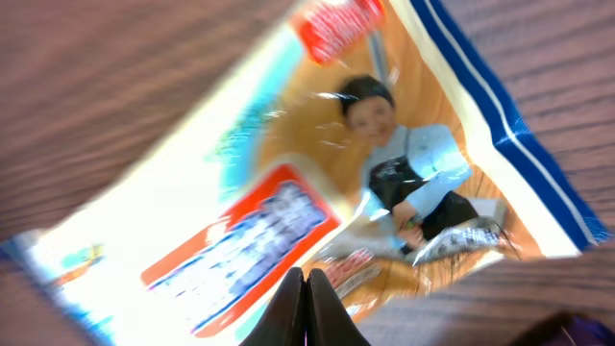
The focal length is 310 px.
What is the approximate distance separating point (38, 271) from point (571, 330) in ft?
0.955

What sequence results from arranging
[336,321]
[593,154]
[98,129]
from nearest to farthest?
[336,321]
[593,154]
[98,129]

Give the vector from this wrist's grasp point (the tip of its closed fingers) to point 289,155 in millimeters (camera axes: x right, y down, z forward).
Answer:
(-7, -42, 49)

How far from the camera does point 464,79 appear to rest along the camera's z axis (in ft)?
0.404

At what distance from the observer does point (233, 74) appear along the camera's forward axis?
0.472 ft

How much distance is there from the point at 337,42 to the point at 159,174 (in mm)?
111

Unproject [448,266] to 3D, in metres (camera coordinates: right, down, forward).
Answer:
(0.064, 0.042, 0.139)

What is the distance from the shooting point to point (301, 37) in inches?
5.26

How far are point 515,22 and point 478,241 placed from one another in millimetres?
88

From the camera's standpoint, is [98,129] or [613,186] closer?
[613,186]

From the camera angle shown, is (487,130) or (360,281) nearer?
(487,130)

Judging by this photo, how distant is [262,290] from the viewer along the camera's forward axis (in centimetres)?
16.2

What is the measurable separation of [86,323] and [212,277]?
10.2 cm

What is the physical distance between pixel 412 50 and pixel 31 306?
275 mm

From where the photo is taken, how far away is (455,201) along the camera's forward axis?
0.434 feet

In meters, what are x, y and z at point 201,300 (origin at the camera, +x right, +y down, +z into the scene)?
(-0.057, 0.071, 0.172)

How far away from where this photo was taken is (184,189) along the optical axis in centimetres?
16.1

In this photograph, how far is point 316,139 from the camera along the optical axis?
0.140 metres

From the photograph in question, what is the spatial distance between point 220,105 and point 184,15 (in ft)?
0.144

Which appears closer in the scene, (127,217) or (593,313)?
(593,313)

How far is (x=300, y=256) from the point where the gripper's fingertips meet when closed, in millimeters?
59

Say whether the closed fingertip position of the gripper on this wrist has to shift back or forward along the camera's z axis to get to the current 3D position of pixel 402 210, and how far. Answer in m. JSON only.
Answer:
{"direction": "forward", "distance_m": 0.043}

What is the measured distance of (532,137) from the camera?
0.399 feet

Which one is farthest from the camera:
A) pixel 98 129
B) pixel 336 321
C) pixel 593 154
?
pixel 98 129

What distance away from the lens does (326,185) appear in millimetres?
143

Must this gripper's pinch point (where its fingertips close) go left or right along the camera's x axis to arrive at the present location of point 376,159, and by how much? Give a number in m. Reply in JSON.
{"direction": "right", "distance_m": 0.031}

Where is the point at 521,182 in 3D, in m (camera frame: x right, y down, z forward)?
(0.088, 0.004, 0.126)
